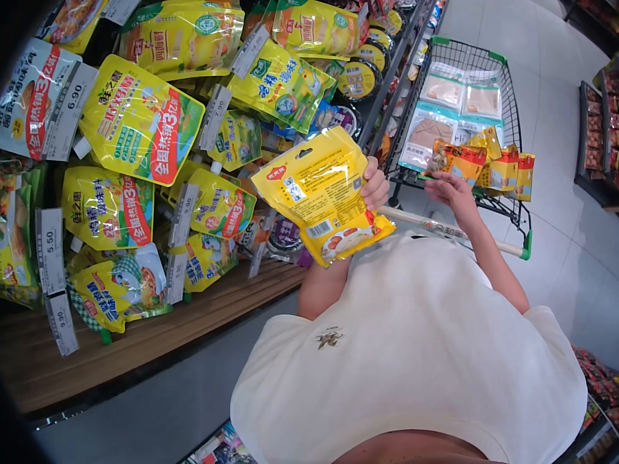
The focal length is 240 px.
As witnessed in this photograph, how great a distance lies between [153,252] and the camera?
335 mm

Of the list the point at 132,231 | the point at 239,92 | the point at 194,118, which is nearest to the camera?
the point at 194,118

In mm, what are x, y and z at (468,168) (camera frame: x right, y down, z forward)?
(530, -221, 654)

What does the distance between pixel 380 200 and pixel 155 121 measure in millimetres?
354

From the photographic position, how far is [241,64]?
292mm

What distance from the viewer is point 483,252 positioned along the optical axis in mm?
380

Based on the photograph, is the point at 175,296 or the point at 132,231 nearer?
the point at 132,231

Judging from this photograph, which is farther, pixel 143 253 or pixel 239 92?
pixel 239 92

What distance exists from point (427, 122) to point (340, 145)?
73.0 centimetres

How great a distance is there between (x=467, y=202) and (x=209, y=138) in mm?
496

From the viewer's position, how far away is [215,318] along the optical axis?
50.0cm

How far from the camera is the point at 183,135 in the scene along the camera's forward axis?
24.9cm

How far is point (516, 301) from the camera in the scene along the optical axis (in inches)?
11.96

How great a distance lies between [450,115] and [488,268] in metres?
0.760

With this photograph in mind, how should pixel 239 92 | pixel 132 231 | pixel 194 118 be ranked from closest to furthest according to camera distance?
pixel 194 118
pixel 132 231
pixel 239 92

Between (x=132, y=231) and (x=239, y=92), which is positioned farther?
(x=239, y=92)

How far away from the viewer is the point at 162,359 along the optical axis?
32.8 cm

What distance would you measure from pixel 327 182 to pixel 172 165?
22.3cm

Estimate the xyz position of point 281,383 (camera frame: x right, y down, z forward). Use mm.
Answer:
(-34, 157, 212)

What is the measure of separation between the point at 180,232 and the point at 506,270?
1.956 feet

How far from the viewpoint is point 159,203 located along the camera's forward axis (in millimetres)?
460

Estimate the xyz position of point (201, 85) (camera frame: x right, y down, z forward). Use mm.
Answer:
(-240, -309, 398)

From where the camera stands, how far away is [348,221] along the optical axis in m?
0.375
